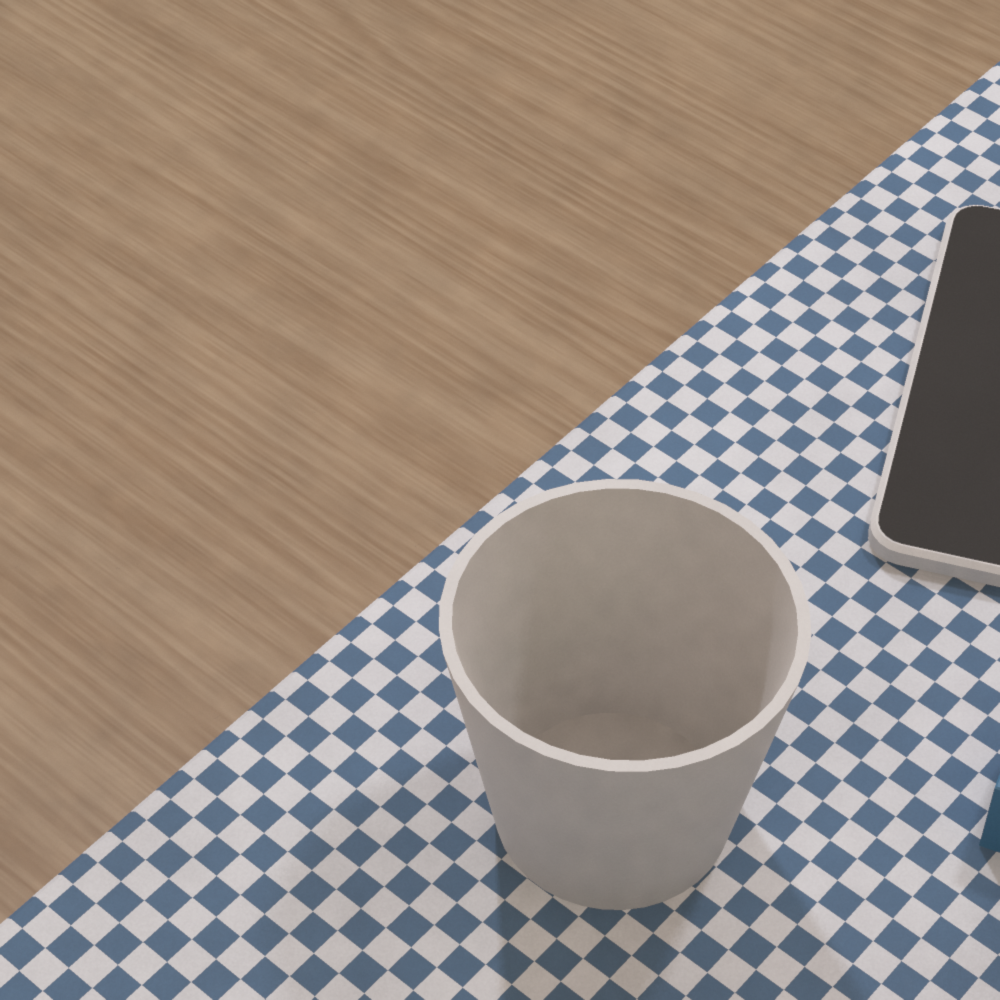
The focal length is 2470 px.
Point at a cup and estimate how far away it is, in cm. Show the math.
Position in the image: (621, 674)
Edges: (516, 864), (686, 489)
Size in the image = √((686 - 516)² + (864 - 489)²) = 412 px
Physical size ≈ 10.2 cm
Distance = focal length × physical size / size in the image = 2470 × 10.2 / 412 = 61.2 cm
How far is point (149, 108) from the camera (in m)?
2.12
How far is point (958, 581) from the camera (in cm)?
67.6
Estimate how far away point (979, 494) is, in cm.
68.5
